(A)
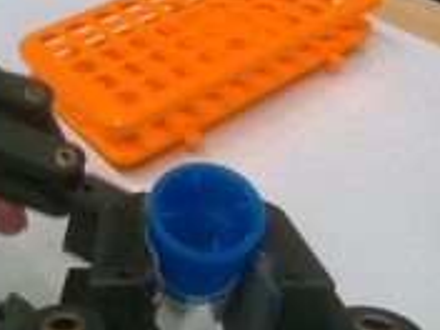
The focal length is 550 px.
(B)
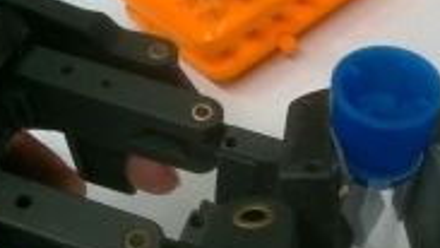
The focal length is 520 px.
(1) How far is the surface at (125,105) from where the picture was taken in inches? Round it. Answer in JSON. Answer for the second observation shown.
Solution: {"value_in": 5}
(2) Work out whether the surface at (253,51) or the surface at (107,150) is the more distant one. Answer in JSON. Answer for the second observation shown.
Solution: {"value": "surface at (253,51)"}
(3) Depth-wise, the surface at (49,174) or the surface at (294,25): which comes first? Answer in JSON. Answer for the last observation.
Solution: {"value": "surface at (49,174)"}
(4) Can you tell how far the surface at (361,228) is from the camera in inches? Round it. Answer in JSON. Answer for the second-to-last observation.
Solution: {"value_in": 12}
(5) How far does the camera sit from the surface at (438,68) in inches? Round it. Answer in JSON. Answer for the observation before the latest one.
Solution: {"value_in": 17}
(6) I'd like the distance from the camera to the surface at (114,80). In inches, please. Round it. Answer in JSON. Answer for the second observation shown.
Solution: {"value_in": 5}
